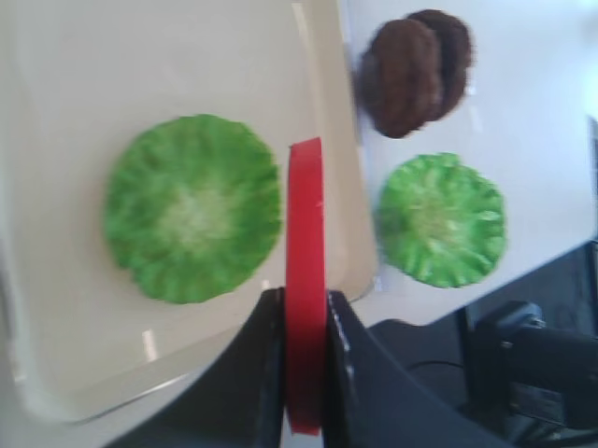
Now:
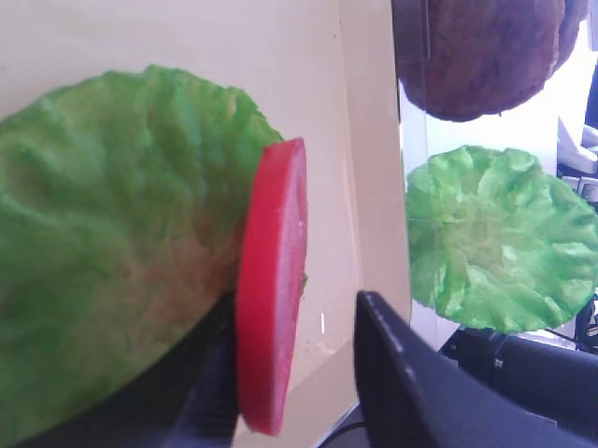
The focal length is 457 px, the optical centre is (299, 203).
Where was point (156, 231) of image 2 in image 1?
[200, 184]
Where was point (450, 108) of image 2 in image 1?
[392, 130]
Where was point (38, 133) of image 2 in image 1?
[152, 139]
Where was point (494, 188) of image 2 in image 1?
[436, 181]
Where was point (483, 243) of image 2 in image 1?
[435, 220]
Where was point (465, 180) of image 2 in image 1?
[418, 178]
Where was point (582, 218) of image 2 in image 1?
[488, 192]
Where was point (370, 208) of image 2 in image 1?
[346, 195]
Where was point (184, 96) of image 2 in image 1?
[212, 125]
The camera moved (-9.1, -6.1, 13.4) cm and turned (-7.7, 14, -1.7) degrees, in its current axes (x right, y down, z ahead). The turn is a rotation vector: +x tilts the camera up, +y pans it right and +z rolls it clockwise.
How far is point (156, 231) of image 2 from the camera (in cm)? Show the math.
Same point in image 1: (200, 184)
Lens distortion: small
With the camera's turn undone = (200, 184) rotated by (7.7, -14, 1.7) degrees = (73, 112)
Disparity in y = 112 - 231 = -119 px
Pixels from centre = 112 - 203 = -91 px
Depth = (focal length * move down - pixels from centre * move ahead) / disparity = (457 * (-6.1) - (-91) * 13.4) / (-119) = (-2787.7 - (-1219.4)) / (-119) = -1568.3 / (-119) = 13.2 cm
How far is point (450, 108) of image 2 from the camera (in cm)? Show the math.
Same point in image 1: (392, 130)
Lens distortion: small
With the camera's turn undone = (392, 130) rotated by (7.7, -14, 1.7) degrees = (283, 68)
Disparity in x = 283 - 450 = -167 px
Pixels from centre = 283 - 299 = -16 px
Depth = (focal length * move right - pixels from centre * move ahead) / disparity = (457 * (-9.1) - (-16) * 13.4) / (-167) = (-4158.7 - (-214.4)) / (-167) = -3944.3 / (-167) = 23.6 cm
